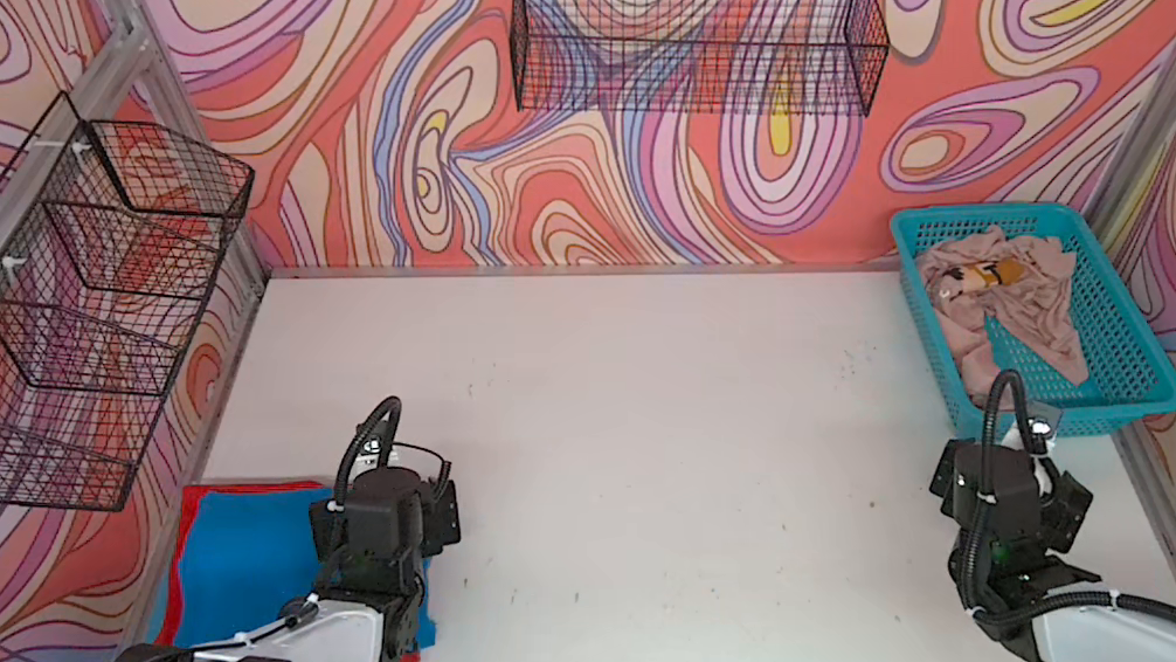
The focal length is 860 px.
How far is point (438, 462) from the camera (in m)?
0.82
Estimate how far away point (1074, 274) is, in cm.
115.0
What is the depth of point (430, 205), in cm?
119.6
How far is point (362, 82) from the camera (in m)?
1.06
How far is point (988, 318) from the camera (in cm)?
116.6
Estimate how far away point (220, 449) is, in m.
1.06
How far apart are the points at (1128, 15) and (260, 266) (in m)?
1.18
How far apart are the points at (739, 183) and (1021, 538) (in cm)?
64.5
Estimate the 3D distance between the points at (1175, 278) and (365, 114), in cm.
104.1
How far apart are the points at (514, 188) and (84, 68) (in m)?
0.51
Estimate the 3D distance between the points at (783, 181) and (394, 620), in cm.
78.1
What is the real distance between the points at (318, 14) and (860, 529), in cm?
86.1
